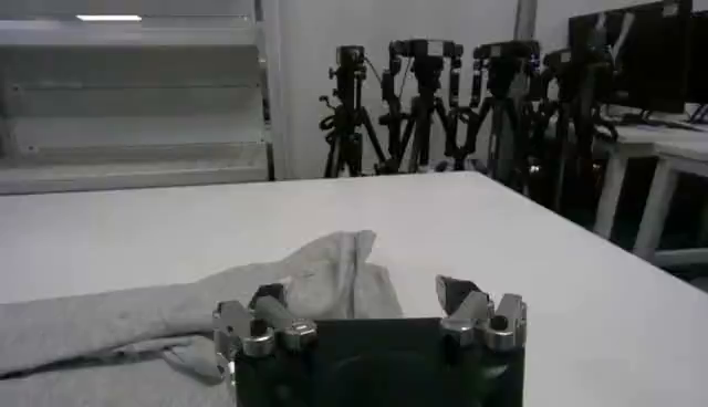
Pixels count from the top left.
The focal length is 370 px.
The estimated depth of the point at column 212, row 261 from the camera is 415 millimeters.
The depth of the point at column 599, row 28 is 1428 millimeters.
The point at column 319, row 71 lies at roughly 1492 millimeters from the camera.
Looking through the camera, the point at column 294, row 170 is about 1572 millimeters away.
The camera sees the point at column 122, row 312 at a depth of 293 millimeters.
Measured point to point, the point at column 638, row 316 and the point at column 294, row 170 are 1384 millimeters apart.
Looking through the camera, the point at column 638, row 316 is about 315 millimeters away.
Looking through the camera, the point at column 170, row 369 is about 252 millimeters away.
